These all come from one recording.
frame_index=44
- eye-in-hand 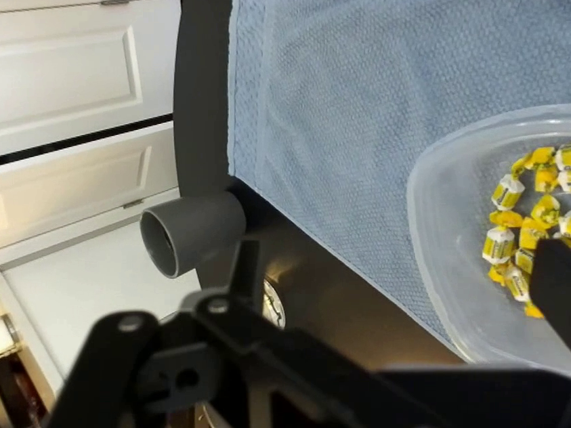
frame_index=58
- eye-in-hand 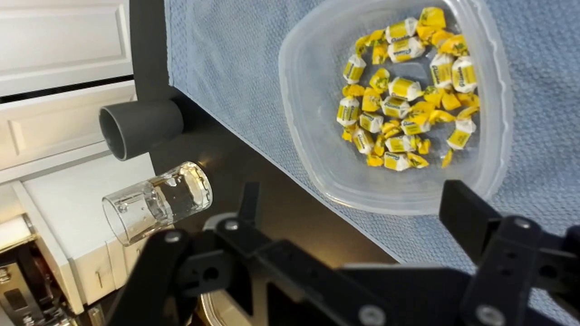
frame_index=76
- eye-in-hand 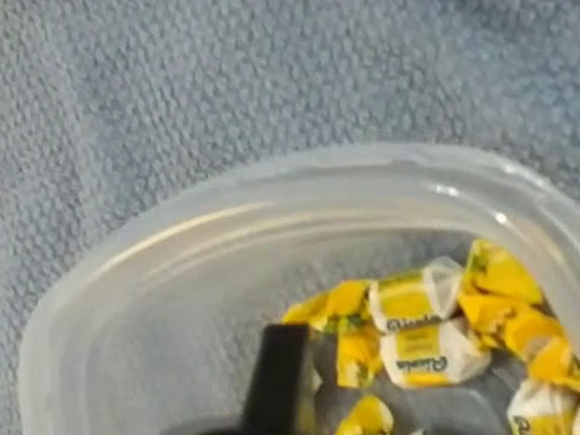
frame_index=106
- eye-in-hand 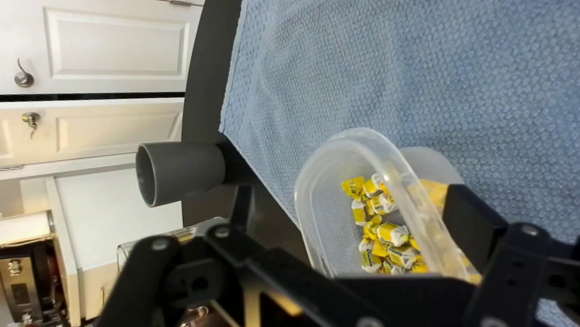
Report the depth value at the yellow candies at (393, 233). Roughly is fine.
The image puts the yellow candies at (393, 233) at a depth of 26 centimeters.
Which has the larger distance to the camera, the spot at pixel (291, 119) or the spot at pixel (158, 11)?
Given the spot at pixel (291, 119) and the spot at pixel (158, 11), the farther one from the lens is the spot at pixel (158, 11).
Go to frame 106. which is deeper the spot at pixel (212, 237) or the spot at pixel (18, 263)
Checking the spot at pixel (212, 237) against the spot at pixel (18, 263), the farther from the camera turns out to be the spot at pixel (18, 263).
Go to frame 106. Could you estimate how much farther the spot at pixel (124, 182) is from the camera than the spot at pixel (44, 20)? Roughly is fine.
The depth gap between the spot at pixel (44, 20) and the farther spot at pixel (124, 182) is 61 centimeters.
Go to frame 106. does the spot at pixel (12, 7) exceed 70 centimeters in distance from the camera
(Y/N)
Y
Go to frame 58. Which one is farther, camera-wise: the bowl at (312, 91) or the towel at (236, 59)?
Between the bowl at (312, 91) and the towel at (236, 59), the object deeper in the scene is the towel.
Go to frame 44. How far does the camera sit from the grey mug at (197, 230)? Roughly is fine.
The distance between the lens and the grey mug at (197, 230) is 58 centimeters.
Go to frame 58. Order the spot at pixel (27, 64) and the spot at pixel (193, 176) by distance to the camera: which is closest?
Measured from the camera, the closer of the spot at pixel (27, 64) and the spot at pixel (193, 176) is the spot at pixel (193, 176).
